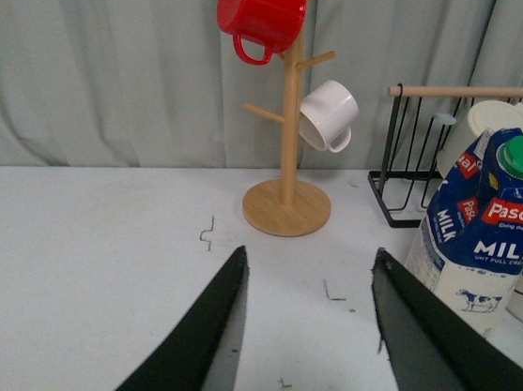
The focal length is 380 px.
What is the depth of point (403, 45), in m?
0.52
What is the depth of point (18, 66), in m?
0.52
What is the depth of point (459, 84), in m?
0.55
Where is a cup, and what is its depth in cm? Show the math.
Position in the image: (329, 109)
Opposite edges: (306, 140), (351, 95)
Size in the image = sqrt((351 - 306)^2 + (140 - 95)^2) = 64 px
Real size ≈ 8.4 cm
Distance from the camera = focal length * real size / size in the image = 380 * 8.4 / 64 = 49.9 cm
